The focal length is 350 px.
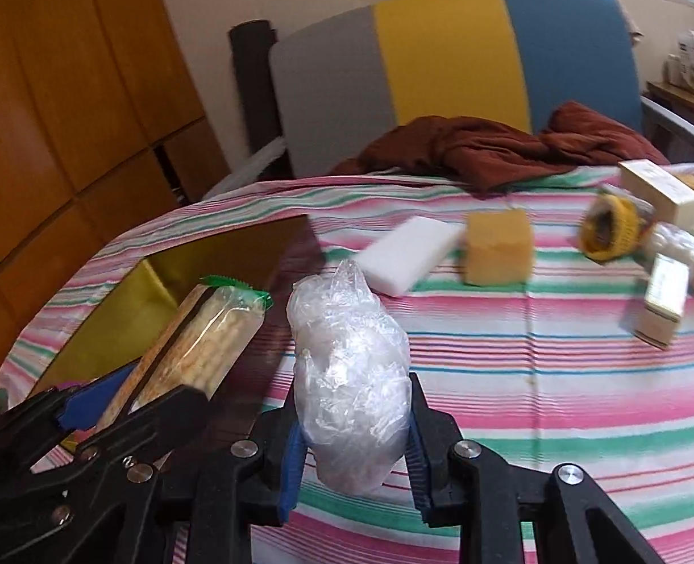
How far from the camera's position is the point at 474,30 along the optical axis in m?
0.72

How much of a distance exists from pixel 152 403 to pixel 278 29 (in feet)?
4.65

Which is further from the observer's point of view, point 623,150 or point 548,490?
point 623,150

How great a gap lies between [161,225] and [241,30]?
0.84 meters

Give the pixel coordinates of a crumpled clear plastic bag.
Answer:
(348, 380)

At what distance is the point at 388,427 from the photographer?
0.09 m

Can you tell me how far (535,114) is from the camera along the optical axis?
77.0cm

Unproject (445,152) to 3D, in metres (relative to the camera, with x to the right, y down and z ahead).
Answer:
(0.123, -0.163, 0.404)

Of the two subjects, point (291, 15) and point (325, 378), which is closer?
point (325, 378)

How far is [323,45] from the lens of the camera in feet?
2.92

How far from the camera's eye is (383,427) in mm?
88

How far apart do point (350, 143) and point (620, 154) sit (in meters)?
0.80

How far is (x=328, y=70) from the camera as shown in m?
0.92

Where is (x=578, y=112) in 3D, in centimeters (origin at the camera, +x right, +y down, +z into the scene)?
(45.9, -34.2, 52.1)

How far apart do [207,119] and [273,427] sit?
1641mm

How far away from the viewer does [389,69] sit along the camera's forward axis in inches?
33.60

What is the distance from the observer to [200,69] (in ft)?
4.07

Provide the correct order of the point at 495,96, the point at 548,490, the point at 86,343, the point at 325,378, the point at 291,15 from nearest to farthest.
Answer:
the point at 548,490, the point at 325,378, the point at 86,343, the point at 495,96, the point at 291,15
